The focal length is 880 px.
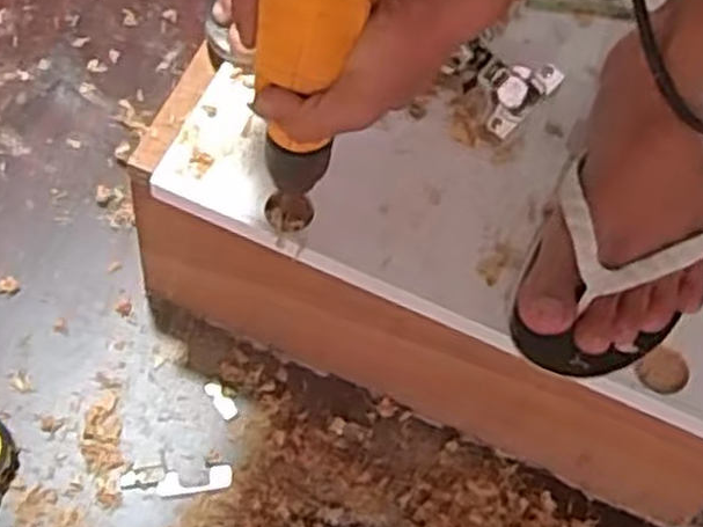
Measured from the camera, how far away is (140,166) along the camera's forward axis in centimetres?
65.1

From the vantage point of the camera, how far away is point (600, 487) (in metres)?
0.792

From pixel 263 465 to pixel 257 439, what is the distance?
24mm

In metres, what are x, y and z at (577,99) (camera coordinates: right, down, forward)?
(0.163, -0.121, 0.701)

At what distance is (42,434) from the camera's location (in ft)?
2.459

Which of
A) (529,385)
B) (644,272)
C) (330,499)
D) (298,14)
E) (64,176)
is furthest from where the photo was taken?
(64,176)

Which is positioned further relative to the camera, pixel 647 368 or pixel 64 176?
pixel 64 176

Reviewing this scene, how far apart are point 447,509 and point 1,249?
0.483 metres

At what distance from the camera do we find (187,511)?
2.408 ft

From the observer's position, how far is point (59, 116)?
916 millimetres

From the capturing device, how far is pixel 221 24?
0.684m

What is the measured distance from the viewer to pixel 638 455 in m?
0.703

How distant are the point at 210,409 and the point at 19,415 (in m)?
0.173

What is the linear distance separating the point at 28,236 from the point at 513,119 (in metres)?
0.468

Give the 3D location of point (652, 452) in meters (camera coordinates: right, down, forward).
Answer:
(0.216, 0.139, 0.686)

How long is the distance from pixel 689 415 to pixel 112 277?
0.506 meters

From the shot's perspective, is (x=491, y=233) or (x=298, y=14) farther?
(x=491, y=233)

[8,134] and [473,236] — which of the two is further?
[8,134]

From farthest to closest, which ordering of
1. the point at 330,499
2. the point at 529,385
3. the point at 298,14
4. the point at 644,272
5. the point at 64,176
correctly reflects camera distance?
1. the point at 64,176
2. the point at 330,499
3. the point at 529,385
4. the point at 644,272
5. the point at 298,14

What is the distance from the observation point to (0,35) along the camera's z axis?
95.1 centimetres

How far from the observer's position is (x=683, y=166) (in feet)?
2.015

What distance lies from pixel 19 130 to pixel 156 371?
1.034 feet

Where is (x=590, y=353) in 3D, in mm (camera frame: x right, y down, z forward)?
(148, 58, 592)
